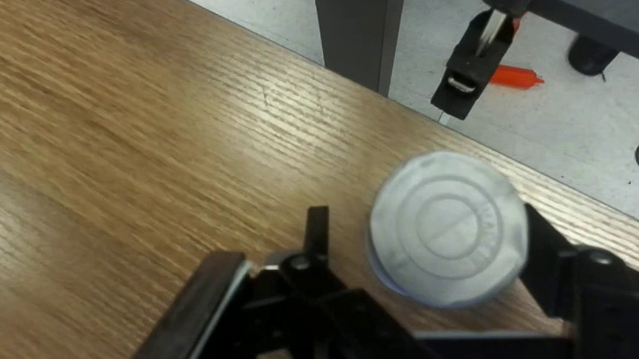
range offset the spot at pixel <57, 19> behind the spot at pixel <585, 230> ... 4 centimeters.
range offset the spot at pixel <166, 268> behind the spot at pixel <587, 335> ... 12 centimeters.
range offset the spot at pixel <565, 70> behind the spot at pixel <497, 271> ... 78 centimeters.
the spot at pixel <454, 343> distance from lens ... 9 centimeters.
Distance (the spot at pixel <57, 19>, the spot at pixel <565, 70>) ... 94 centimeters.
